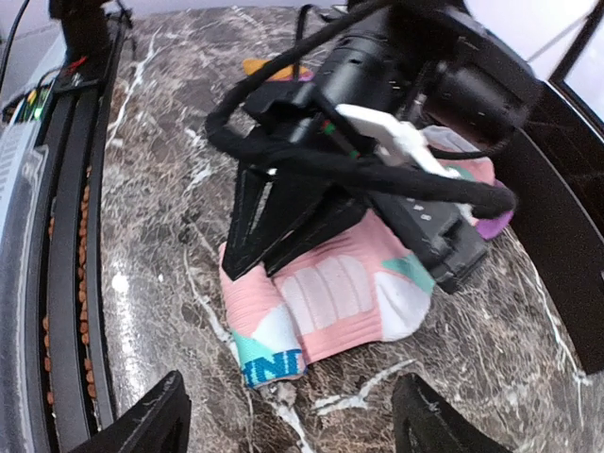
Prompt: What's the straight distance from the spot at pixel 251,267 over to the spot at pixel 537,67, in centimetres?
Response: 68.3cm

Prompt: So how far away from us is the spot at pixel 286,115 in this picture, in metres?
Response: 0.146m

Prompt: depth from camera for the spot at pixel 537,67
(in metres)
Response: 0.467m

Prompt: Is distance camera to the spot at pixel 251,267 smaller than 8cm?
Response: no

